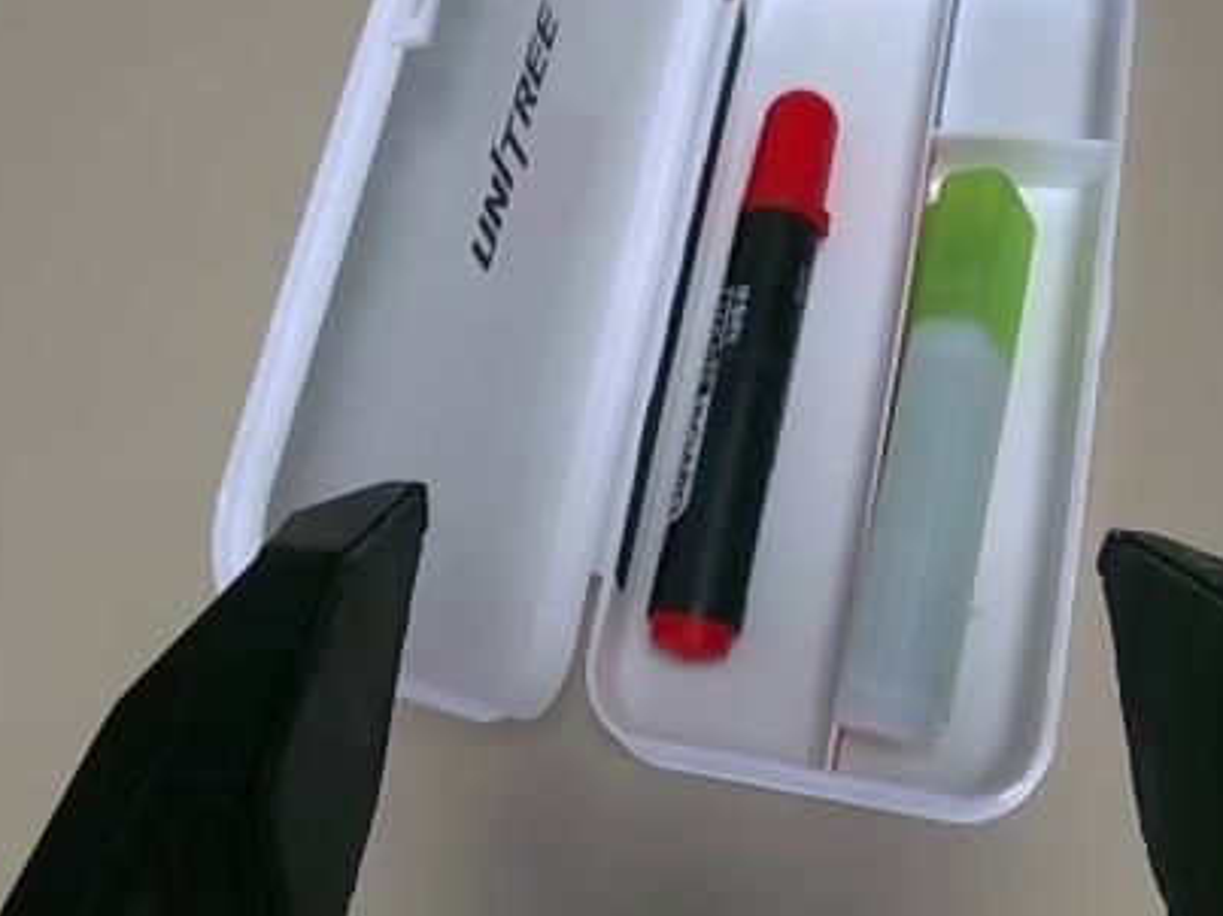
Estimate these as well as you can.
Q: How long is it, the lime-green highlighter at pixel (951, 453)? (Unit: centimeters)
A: About 11 centimeters.
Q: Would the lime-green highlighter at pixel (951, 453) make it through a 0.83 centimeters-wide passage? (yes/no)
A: no
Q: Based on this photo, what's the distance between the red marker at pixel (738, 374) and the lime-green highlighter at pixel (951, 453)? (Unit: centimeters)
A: It's about 4 centimeters.
